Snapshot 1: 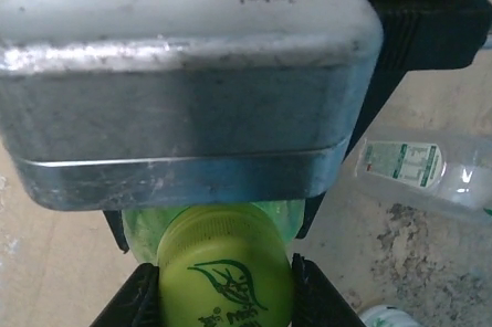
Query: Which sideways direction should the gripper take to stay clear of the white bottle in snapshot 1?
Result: left
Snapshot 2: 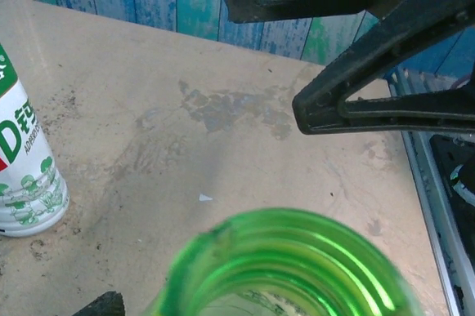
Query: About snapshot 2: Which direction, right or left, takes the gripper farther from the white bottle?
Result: right
